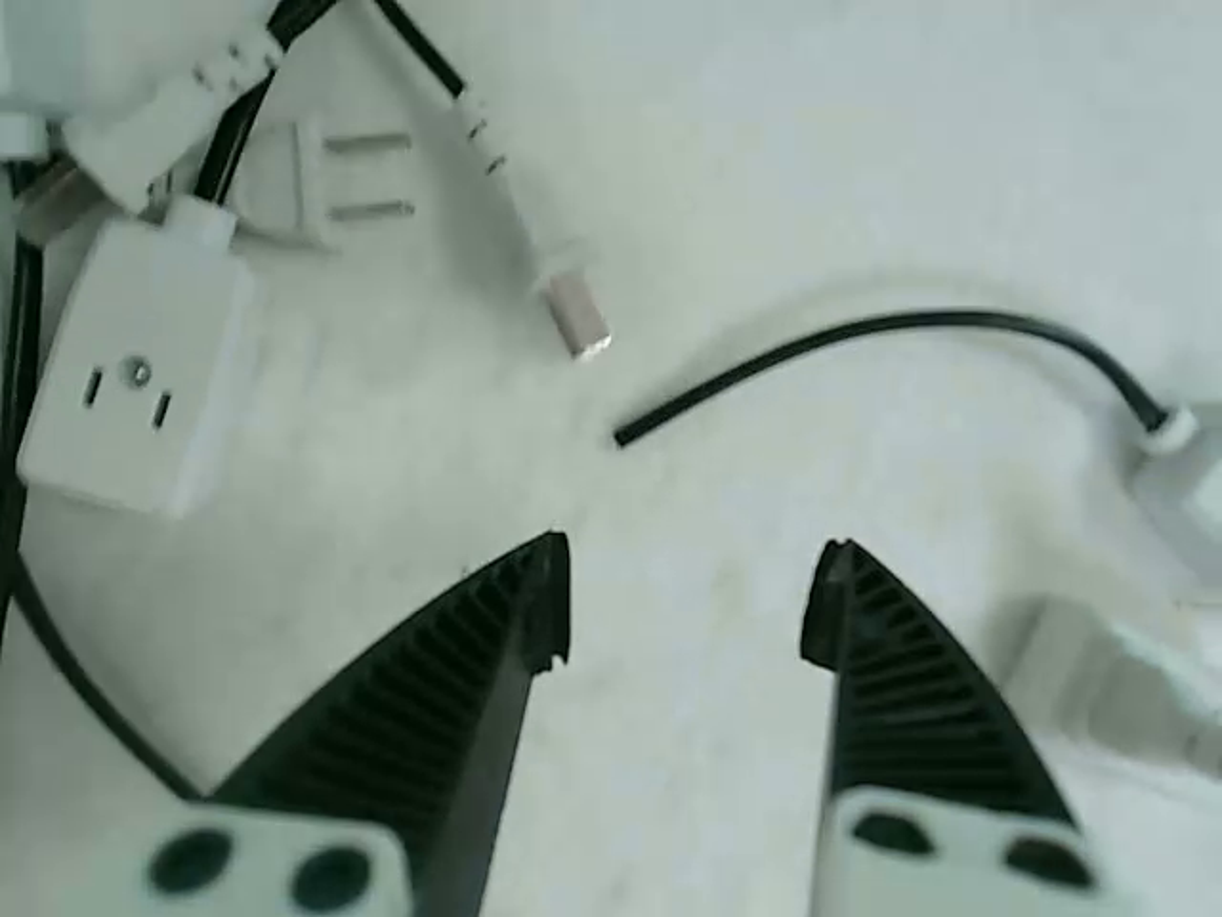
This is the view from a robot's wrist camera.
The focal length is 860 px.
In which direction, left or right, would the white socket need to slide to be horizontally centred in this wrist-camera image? Right.
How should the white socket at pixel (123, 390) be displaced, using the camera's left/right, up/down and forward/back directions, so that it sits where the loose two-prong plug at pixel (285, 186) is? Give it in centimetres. 2.4cm right, 4.2cm up, 1.5cm forward.
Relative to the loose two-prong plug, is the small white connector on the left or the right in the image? Right.
